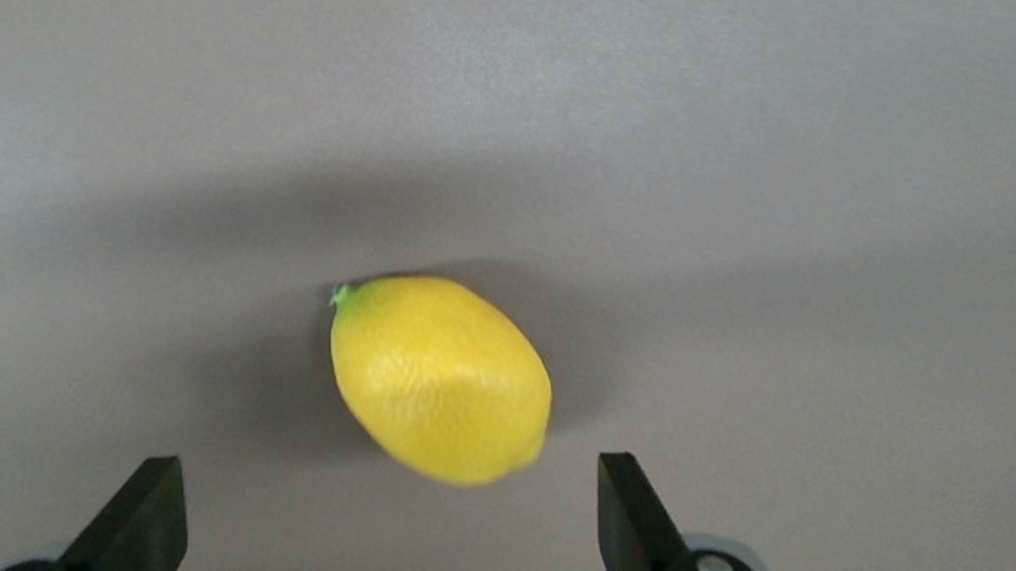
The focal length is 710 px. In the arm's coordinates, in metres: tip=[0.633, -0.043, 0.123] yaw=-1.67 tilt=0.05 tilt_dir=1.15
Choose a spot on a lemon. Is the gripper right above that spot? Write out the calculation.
Lemon: at (440, 377)
Where the gripper would land: (416, 362)
Offset right in the image ≈ 0.008 m
Offset up in the image ≈ -0.004 m
Image right, in the arm's axes = (cos(yaw), sin(yaw)) = (cos(-1.67), sin(-1.67)) = (-0.099, -0.995)
Image up, in the arm's axes = (-sin(yaw), cos(yaw)) = (0.995, -0.099)
Move = offset right × image right + offset up × image up = 0.008 × (-0.099, -0.995) + (-0.004) × (0.995, -0.099) = (-0.005, -0.008) m
Goal = tip + move = (0.633, -0.043) + (-0.005, -0.008) = (0.628, -0.051) m
Distance to move = √((-0.005)² + (-0.008)²) = 0.009 m
Lined up (within 0.02 m)? 0.009 < 0.02, so yes
